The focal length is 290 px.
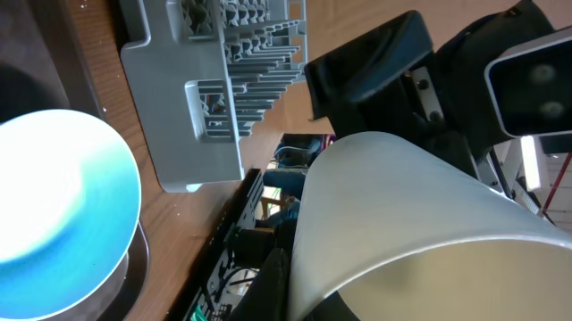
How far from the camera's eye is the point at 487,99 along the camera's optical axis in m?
0.15

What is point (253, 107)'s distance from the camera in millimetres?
500

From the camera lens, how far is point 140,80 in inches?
10.87

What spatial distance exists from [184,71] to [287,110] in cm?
72.2

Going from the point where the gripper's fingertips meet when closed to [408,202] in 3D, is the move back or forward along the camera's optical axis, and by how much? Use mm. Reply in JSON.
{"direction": "back", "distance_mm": 31}

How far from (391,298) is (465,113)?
11.3 centimetres

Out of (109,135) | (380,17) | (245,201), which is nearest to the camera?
(109,135)

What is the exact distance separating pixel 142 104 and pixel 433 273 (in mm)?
286

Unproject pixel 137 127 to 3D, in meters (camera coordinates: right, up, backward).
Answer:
(-0.154, 0.034, -0.295)

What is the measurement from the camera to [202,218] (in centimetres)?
43.5

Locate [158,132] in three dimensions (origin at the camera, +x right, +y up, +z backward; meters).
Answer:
(-0.135, 0.030, -0.301)

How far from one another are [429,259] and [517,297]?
0.03 metres

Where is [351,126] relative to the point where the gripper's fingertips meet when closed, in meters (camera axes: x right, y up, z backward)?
(0.038, 0.054, -0.076)

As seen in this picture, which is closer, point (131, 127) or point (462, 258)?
point (462, 258)

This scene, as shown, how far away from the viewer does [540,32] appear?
168 mm

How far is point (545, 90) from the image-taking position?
0.13 meters

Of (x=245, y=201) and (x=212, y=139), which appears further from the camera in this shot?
(x=245, y=201)

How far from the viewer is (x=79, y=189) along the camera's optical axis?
0.22 m

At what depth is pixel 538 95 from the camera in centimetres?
13.3

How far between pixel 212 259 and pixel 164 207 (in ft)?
0.45

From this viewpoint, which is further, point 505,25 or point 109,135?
point 109,135

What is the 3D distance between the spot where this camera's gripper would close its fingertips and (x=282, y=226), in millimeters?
363

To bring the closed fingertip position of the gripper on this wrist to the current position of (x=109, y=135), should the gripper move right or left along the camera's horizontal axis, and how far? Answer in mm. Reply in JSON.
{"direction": "left", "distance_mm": 125}

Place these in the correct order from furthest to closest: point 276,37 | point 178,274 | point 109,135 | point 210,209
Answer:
point 276,37 → point 210,209 → point 178,274 → point 109,135

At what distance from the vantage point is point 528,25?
0.17 m

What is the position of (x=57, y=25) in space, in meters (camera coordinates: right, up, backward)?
(-0.168, 0.099, -0.209)

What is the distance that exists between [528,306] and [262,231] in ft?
1.32
